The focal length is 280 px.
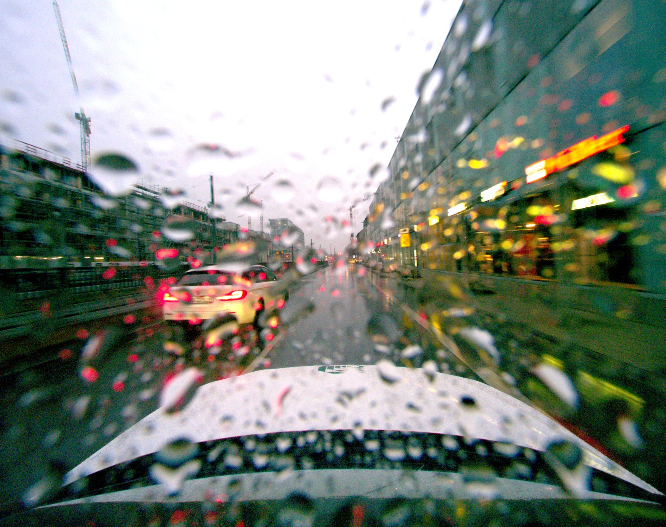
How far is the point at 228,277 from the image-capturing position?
17.1 feet

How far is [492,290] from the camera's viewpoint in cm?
1073

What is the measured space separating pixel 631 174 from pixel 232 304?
10976mm

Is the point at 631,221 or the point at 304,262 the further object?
the point at 304,262

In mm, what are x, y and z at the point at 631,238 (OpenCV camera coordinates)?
(8511, -696, 7872)

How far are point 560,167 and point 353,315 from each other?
5.83 m

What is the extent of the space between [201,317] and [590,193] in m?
12.2

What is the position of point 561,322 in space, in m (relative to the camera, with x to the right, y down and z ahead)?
(4.79, 1.23, 5.86)

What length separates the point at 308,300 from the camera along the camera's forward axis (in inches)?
422

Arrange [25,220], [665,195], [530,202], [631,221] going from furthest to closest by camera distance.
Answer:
[25,220], [530,202], [631,221], [665,195]

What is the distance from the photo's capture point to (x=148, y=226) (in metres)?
69.8

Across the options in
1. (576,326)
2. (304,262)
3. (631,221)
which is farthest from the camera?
(304,262)

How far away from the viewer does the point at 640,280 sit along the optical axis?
311 inches

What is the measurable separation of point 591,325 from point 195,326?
7.49 metres

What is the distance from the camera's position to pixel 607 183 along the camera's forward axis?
1238cm

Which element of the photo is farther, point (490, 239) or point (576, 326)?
point (490, 239)

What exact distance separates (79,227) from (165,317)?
64.0 meters

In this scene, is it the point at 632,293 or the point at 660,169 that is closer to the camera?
the point at 660,169

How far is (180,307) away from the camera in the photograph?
192 inches

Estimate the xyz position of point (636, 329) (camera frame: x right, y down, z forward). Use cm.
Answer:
(554, 118, 507)

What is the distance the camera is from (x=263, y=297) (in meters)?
6.75

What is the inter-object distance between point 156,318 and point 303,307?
465cm

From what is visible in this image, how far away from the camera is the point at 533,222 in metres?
18.8
